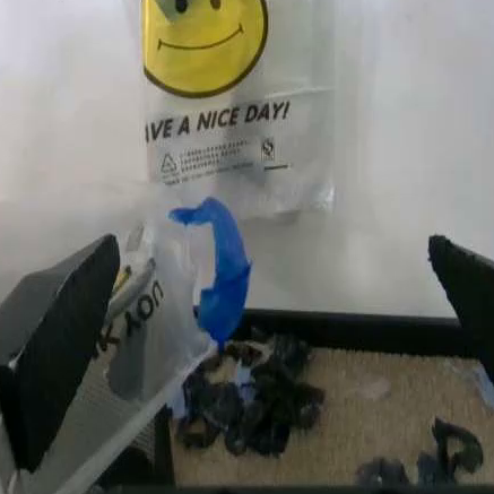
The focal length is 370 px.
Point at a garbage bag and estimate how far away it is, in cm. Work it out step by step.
Position in the image: (227, 79)
Edges: (144, 92), (334, 92)
Apparent span = 334 - 144 = 190 px
Real span ≈ 22.2 cm
Depth = focal length · real span / apparent span = 370 · 22.2 / 190 = 43.2 cm
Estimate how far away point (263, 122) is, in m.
0.455
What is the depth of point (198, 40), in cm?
41.5
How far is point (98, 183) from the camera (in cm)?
61.5
